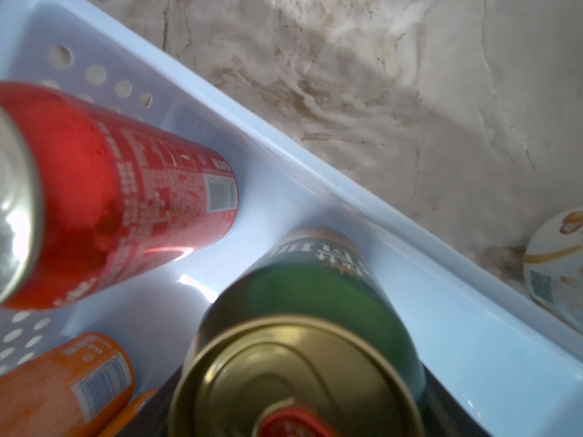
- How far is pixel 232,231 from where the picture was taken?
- about 17.3 centimeters
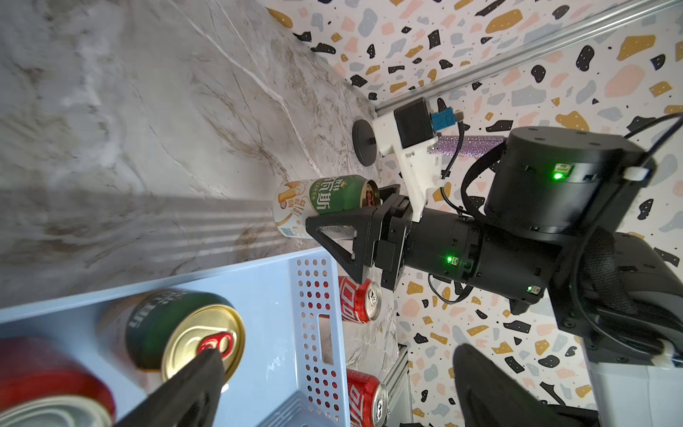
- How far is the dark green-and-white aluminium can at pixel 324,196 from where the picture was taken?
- about 23.7 centimeters
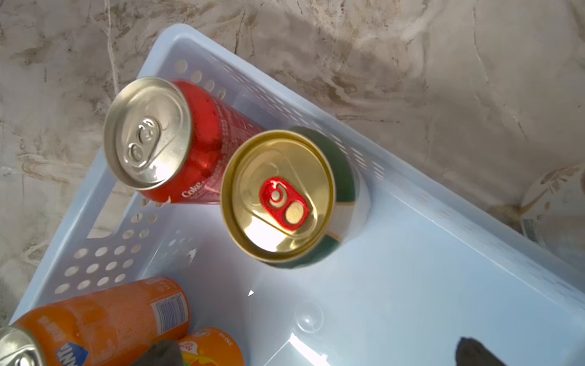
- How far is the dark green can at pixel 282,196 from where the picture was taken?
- about 12.7 centimeters
